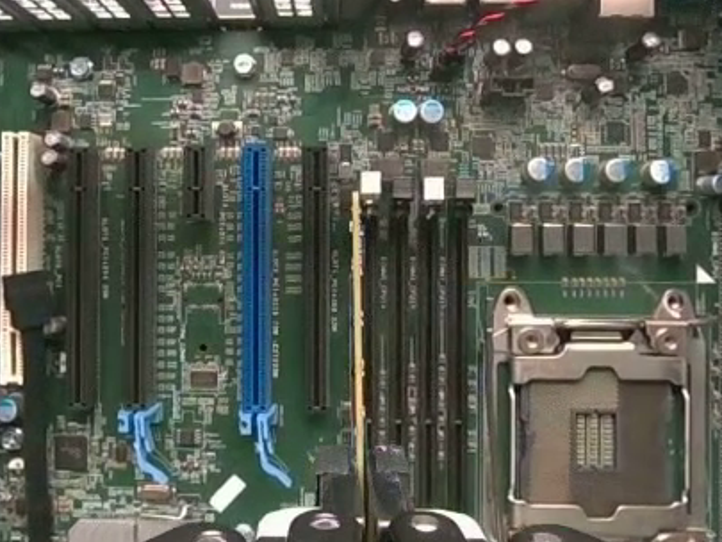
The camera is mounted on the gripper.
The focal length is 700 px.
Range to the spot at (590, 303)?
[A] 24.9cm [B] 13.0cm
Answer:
[A]
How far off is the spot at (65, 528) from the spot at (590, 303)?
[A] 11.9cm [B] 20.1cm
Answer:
[B]
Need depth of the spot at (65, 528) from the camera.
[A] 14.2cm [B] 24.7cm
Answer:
[B]
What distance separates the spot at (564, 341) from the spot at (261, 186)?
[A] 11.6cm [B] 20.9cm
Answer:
[A]
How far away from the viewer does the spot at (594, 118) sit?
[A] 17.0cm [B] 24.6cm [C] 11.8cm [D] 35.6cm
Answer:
[B]
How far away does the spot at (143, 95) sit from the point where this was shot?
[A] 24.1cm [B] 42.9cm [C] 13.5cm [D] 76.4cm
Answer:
[A]
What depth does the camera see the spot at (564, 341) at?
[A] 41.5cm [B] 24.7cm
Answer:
[B]
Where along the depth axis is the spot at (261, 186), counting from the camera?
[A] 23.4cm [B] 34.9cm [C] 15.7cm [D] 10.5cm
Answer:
[A]
